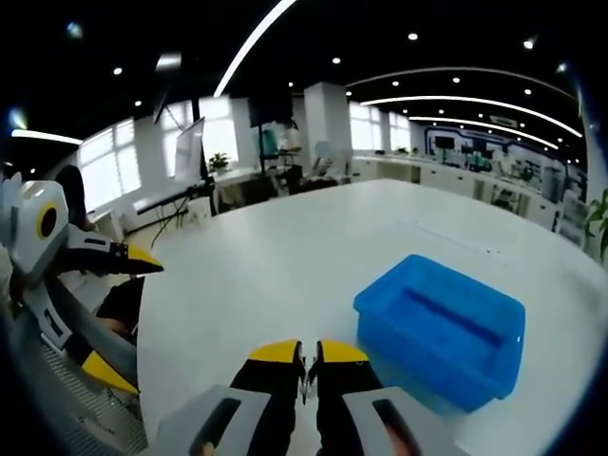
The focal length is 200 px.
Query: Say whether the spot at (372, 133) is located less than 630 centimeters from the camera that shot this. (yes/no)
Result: yes
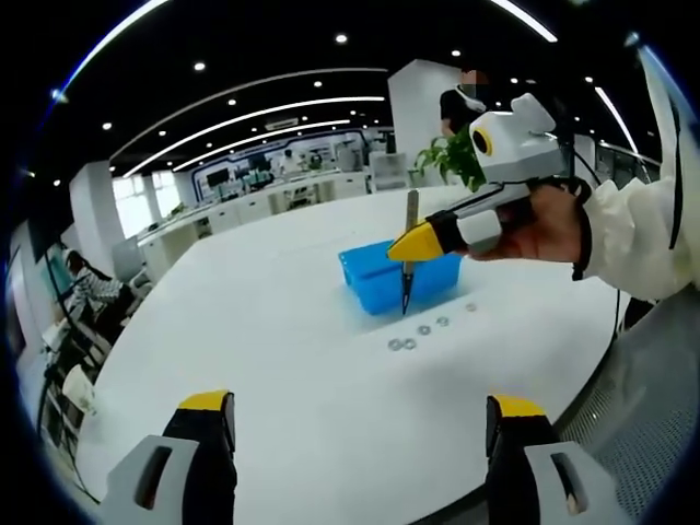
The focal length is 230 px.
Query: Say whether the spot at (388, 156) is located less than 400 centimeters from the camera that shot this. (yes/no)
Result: yes
